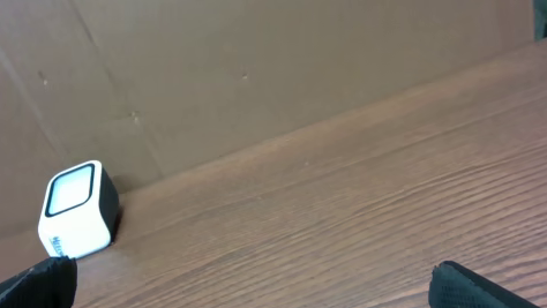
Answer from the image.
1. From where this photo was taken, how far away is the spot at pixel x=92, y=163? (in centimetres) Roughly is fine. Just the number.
56
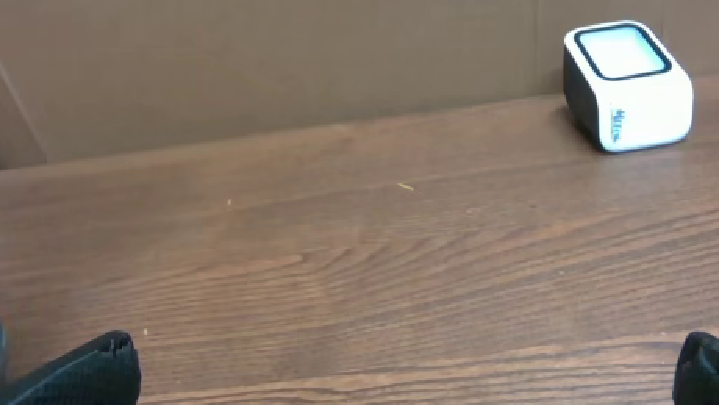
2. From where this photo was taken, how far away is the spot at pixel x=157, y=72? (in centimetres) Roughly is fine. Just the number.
63
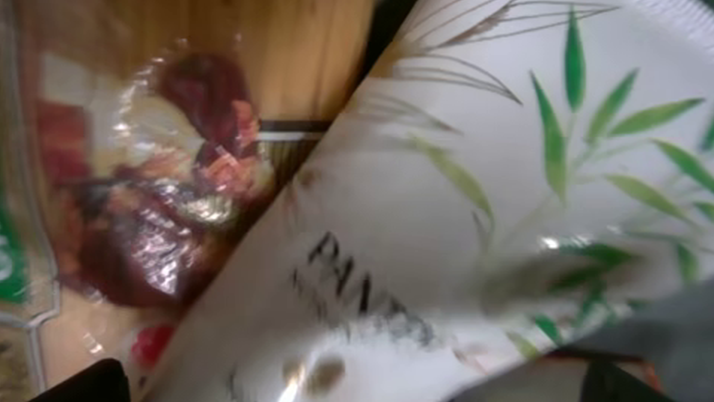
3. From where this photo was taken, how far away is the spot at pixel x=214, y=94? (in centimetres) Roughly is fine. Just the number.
8
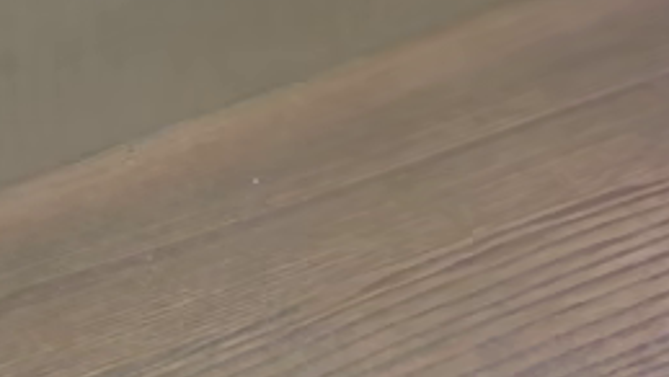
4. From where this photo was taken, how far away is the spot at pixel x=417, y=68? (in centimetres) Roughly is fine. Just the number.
62
